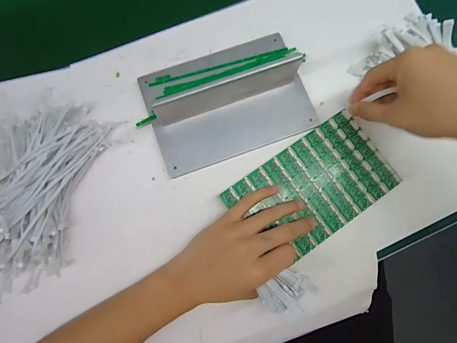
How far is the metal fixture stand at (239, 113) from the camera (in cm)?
32.7
